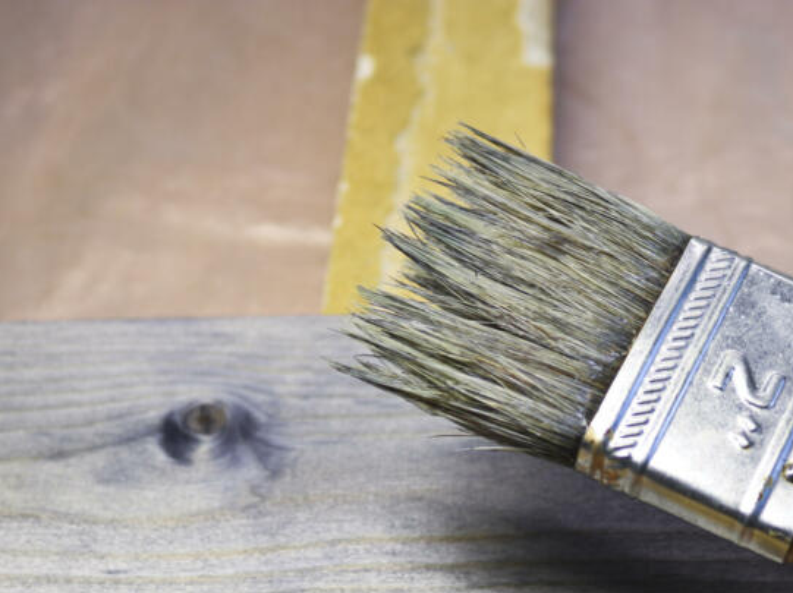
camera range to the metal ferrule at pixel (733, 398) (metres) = 0.31
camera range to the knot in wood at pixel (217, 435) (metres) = 0.36
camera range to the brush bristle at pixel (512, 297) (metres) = 0.31
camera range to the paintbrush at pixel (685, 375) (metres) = 0.31
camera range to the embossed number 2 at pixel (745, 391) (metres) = 0.31
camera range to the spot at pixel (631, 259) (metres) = 0.32
